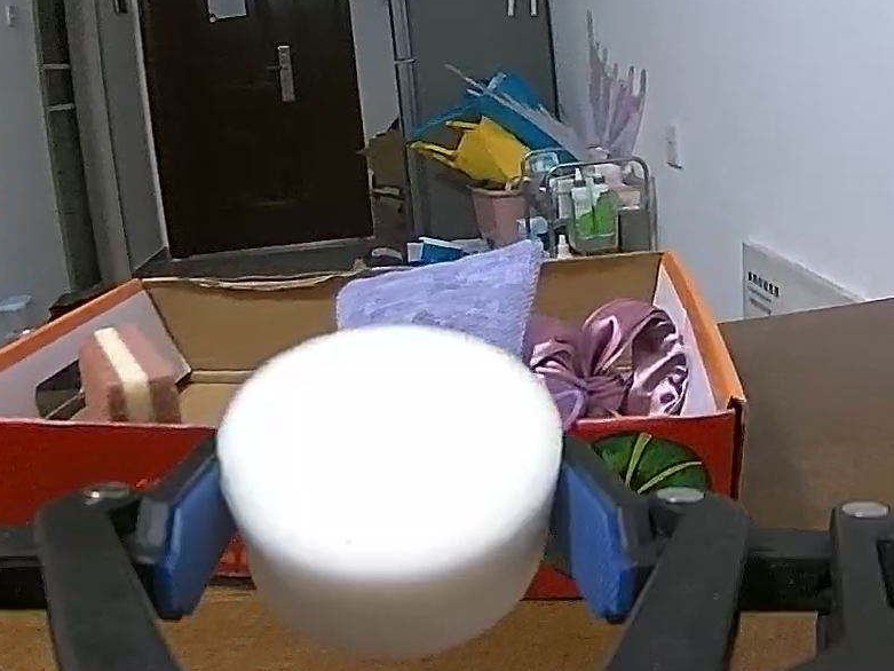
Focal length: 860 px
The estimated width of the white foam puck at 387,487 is 5 cm.
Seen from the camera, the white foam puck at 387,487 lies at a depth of 12 cm.
